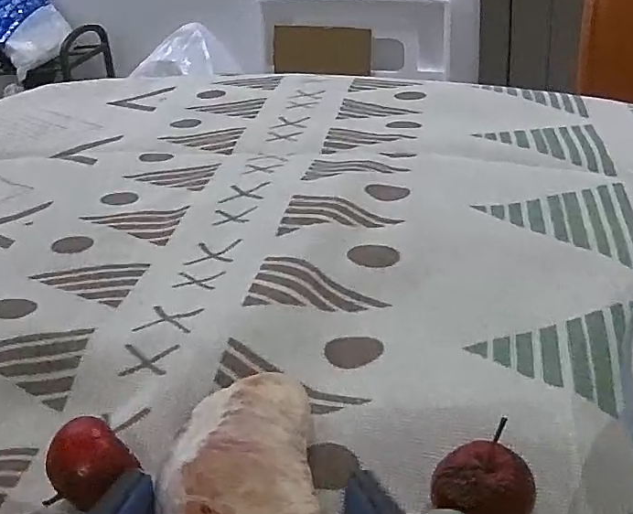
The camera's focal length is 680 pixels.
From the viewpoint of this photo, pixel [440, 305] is 22.8 cm away.
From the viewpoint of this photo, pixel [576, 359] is 20.3 cm away.
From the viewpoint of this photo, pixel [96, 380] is 20.2 cm away.
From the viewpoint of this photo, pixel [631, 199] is 28.5 cm away.
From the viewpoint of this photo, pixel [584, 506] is 15.7 cm away.
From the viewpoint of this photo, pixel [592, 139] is 34.5 cm away.
